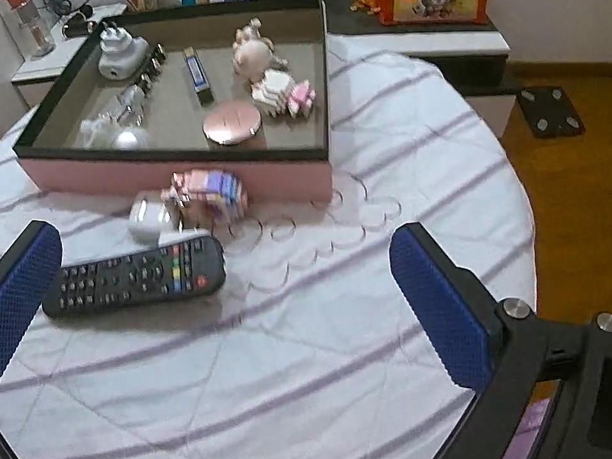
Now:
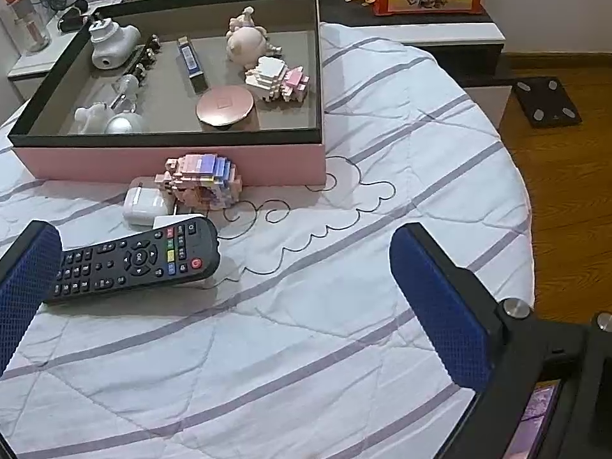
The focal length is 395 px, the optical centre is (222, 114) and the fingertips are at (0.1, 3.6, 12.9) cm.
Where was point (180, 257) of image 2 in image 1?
[186, 274]
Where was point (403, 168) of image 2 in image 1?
[408, 185]
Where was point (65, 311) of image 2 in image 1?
[69, 325]
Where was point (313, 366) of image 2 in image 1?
[317, 381]
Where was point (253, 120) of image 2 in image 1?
[259, 137]
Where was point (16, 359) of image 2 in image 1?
[20, 366]
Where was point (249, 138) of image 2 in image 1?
[256, 155]
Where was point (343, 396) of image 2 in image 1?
[347, 411]
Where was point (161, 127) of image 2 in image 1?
[167, 143]
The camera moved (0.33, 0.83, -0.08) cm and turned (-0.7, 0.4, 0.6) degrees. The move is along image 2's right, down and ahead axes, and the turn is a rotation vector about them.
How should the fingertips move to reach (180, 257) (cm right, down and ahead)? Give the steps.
Same point in image 1: (186, 274)
Lens distortion: too large to triangulate
Estimated depth ~ 24.0 cm
Right of the camera ~ -2.7 cm
Down from the camera ~ 9.1 cm
Offset = (right, down, depth) - fingertips = (-2.7, 9.1, 24.0) - (0.1, 3.6, 12.9) = (-2.8, 5.5, 11.1) cm
Between the fingers? no
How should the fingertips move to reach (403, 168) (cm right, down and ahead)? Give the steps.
Same point in image 1: (408, 185)
Lens distortion: too large to triangulate
Estimated depth ~ 28.7 cm
Right of the camera ~ 14.2 cm
Down from the camera ~ 4.2 cm
Offset = (right, down, depth) - fingertips = (14.2, 4.2, 28.7) - (0.1, 3.6, 12.9) = (14.1, 0.6, 15.8) cm
Between the fingers? no
